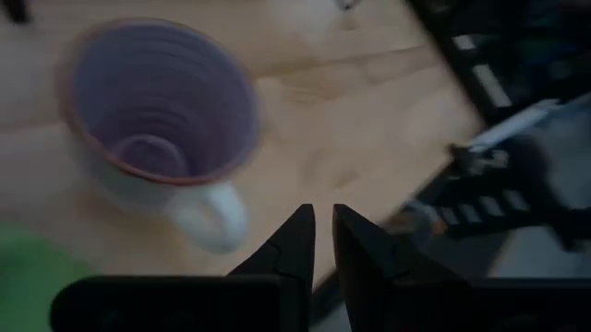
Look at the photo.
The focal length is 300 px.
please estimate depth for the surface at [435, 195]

Approx. 16.3 inches.

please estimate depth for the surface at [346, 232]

Approx. 3.3 inches.

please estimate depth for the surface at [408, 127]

Approx. 17.2 inches.

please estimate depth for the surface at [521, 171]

Approx. 22.9 inches.

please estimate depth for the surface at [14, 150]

Approx. 7.1 inches.

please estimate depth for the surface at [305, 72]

Approx. 13.9 inches.

